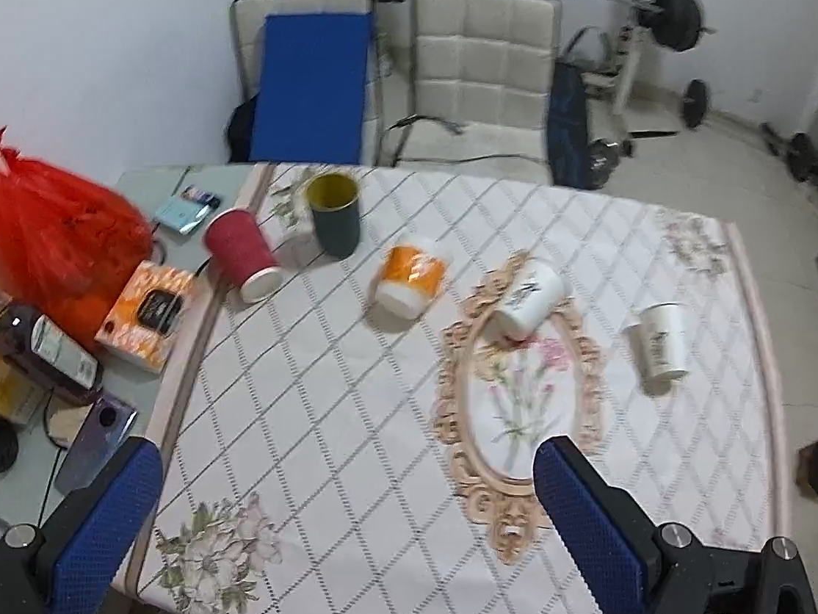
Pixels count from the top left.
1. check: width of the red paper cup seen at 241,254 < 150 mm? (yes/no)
yes
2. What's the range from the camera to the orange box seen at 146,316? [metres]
0.536 m
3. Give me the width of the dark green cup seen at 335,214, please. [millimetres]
60 mm
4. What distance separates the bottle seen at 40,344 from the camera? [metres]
0.425 m
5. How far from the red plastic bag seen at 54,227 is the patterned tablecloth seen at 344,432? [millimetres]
447 mm
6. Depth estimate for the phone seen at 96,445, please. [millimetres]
496 mm
